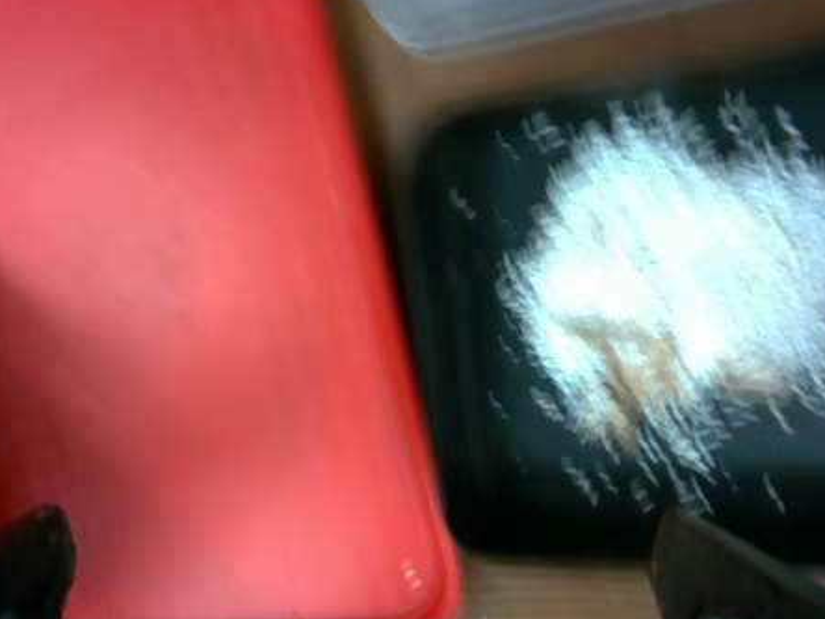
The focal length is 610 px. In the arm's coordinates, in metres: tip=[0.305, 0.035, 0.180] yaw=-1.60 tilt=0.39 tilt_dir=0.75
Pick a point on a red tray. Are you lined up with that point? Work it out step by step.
Red tray: at (101, 129)
Spot straight below the gripper: (480, 332)
Offset right in the picture ≈ -0.200 m
Offset up in the picture ≈ 0.097 m
Picture right, in the arm's axes = (cos(yaw), sin(yaw)) = (cos(-1.60), sin(-1.60)) = (-0.029, -1.000)
Picture up, in the arm's axes = (-sin(yaw), cos(yaw)) = (1.000, -0.029)
Move = offset right × picture right + offset up × picture up = -0.200 × (-0.029, -1.000) + 0.097 × (1.000, -0.029) = (0.103, 0.197) m
Goal = tip + move = (0.305, 0.035) + (0.103, 0.197) = (0.408, 0.232) m
Distance to move = √(0.103² + 0.197²) = 0.222 m
Lined up (within 0.02 m)? 0.222 ≥ 0.02, so no
